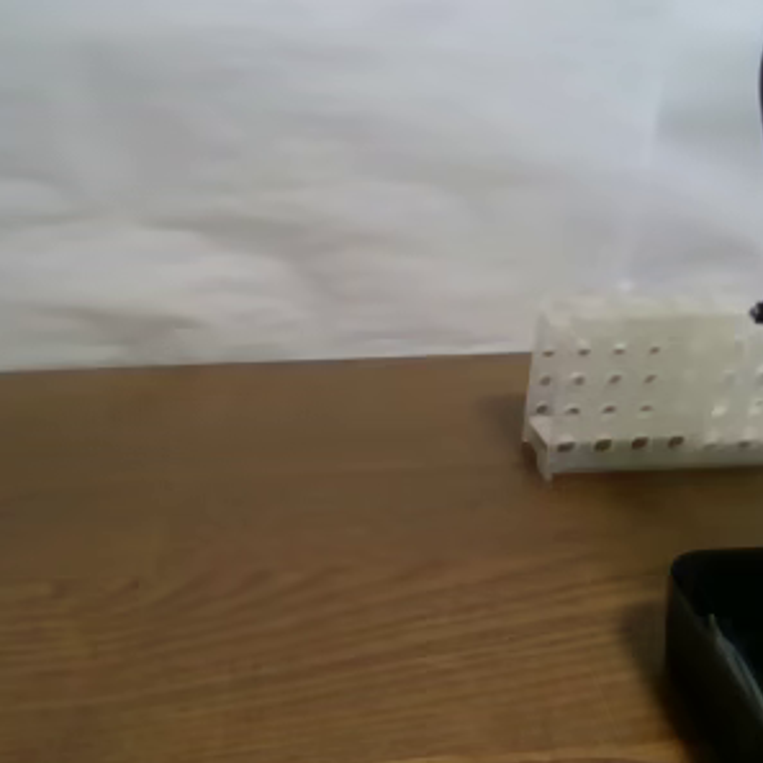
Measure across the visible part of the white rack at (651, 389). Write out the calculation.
Real size: about 9.8 cm
Edges: (672, 300), (682, 467)
Size in the image = sqrt((682 - 672)^2 + (467 - 300)^2) = 167 px
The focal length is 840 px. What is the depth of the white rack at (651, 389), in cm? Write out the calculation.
Distance from the camera = focal length * real size / size in the image = 840 * 9.8 / 167 = 49.3 cm
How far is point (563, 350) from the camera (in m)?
0.456
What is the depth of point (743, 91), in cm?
57.0
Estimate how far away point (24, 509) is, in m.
0.459
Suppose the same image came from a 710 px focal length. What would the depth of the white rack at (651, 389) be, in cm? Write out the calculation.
Distance from the camera = focal length * real size / size in the image = 710 * 9.8 / 167 = 41.7 cm
